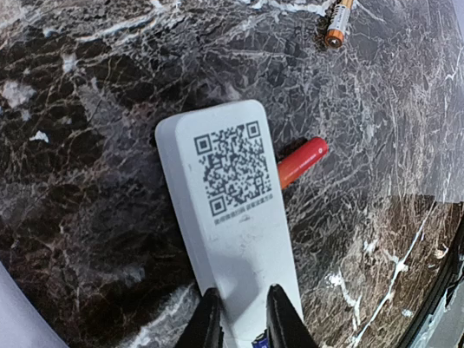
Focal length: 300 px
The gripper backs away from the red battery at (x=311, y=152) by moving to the left.
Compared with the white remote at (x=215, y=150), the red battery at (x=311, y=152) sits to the right in the photo.
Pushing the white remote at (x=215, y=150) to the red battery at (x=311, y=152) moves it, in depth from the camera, farther
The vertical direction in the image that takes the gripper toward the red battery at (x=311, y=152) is up.
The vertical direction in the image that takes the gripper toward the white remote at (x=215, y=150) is up.
